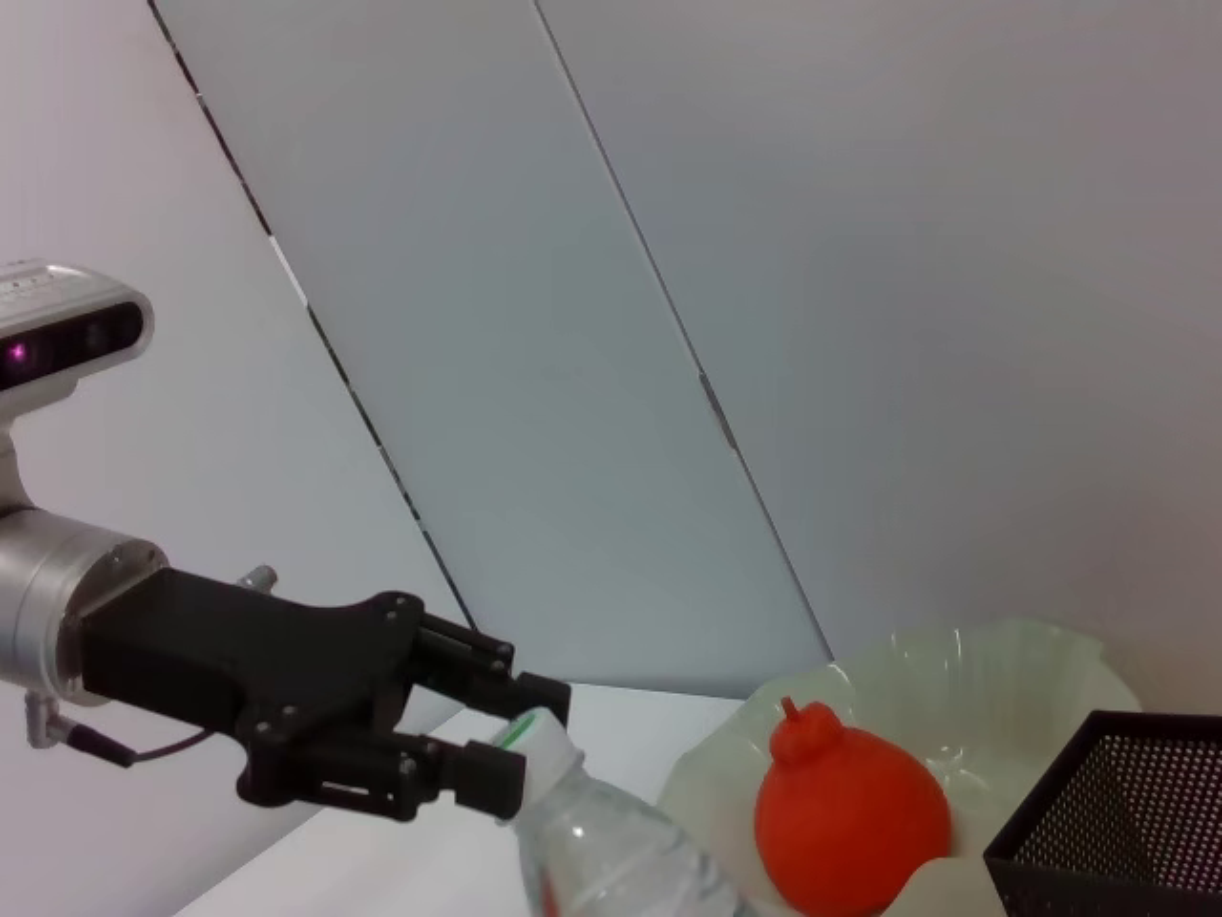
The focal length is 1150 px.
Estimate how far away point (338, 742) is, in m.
0.34
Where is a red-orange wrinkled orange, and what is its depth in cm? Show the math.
Pixel: (852, 812)
Edges: (757, 795), (951, 842)
Apparent size = sqrt((951 - 757)^2 + (842 - 795)^2) = 200 px
Real size ≈ 8.2 cm
Depth = focal length * real size / apparent size = 1150 * 8.2 / 200 = 47.1 cm
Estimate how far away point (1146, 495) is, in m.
0.48
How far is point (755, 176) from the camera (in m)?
0.56
